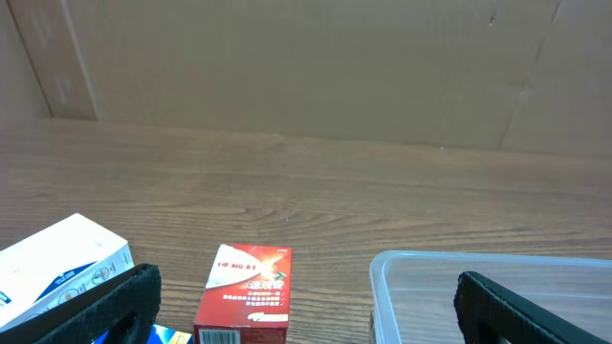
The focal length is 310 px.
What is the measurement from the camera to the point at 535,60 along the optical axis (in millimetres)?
544

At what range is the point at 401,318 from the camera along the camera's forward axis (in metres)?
0.279

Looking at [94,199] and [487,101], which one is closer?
[94,199]

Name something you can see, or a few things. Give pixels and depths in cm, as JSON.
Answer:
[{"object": "brown cardboard wall", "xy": [307, 66], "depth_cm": 55.3}, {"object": "white box", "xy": [58, 268], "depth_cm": 25.7}, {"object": "red box", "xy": [244, 296], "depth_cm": 25.5}]

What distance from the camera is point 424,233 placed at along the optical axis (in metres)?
0.385

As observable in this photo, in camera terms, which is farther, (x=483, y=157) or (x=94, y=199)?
(x=483, y=157)

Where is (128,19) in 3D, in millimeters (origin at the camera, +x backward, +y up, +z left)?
(-518, 259, 301)

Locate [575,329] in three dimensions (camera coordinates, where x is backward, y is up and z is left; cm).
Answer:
(-6.2, -3.2, -5.4)

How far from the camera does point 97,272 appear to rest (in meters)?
0.268

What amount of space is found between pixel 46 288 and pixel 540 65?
747 mm

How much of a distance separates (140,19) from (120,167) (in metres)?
0.255

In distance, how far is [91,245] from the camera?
28.1 centimetres

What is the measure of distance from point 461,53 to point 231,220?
477 mm

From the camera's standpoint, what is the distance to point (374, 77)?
562 mm

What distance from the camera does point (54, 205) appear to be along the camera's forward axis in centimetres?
38.2

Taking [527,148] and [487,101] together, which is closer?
[487,101]

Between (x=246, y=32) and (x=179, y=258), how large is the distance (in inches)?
15.24

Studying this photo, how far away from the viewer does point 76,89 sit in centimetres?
58.1
